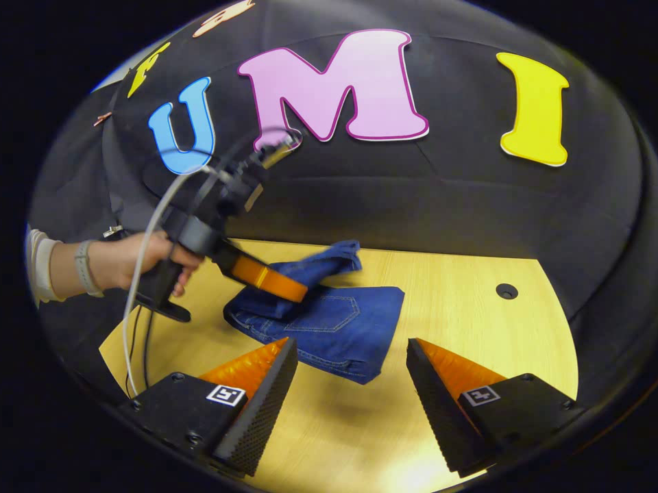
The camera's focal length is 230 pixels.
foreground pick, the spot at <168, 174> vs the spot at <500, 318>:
the spot at <500, 318>
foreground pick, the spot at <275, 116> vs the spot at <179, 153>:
the spot at <275, 116>
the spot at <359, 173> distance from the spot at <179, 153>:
58 cm
